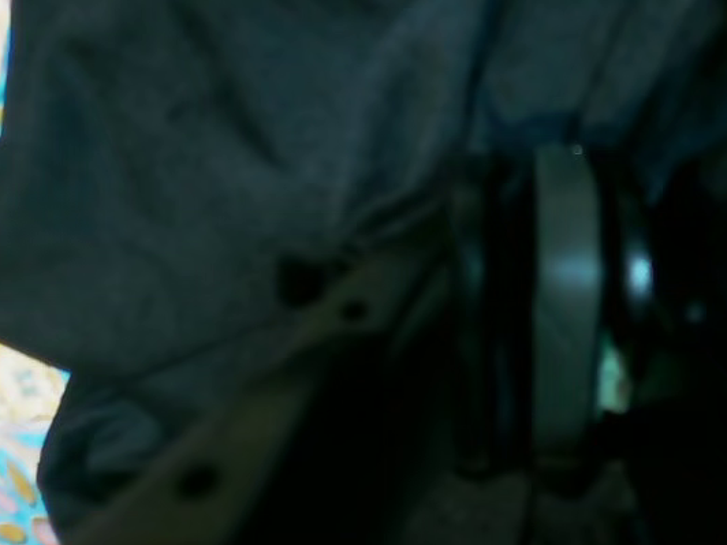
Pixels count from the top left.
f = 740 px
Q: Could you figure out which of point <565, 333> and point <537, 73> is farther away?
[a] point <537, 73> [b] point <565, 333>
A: a
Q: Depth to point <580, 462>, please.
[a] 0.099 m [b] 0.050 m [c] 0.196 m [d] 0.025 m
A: a
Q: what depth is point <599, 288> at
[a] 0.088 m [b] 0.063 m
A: a
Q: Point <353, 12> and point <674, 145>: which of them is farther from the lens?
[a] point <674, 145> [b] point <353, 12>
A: b
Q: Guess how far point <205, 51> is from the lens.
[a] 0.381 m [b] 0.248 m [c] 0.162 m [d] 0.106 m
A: c
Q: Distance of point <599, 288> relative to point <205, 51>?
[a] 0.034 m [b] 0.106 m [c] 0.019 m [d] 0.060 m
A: b
